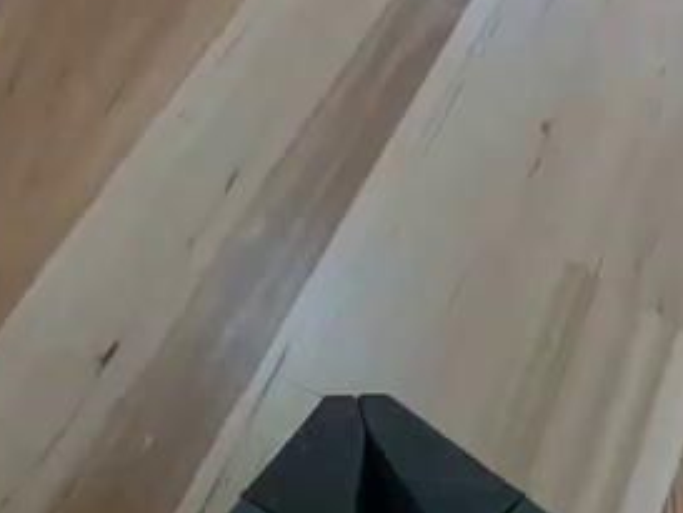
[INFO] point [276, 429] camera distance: 5.9 inches
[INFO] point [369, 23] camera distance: 7.5 inches
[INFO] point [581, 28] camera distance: 8.3 inches
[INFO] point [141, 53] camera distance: 6.7 inches
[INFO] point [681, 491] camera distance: 6.8 inches
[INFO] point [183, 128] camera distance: 6.6 inches
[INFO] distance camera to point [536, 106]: 7.7 inches
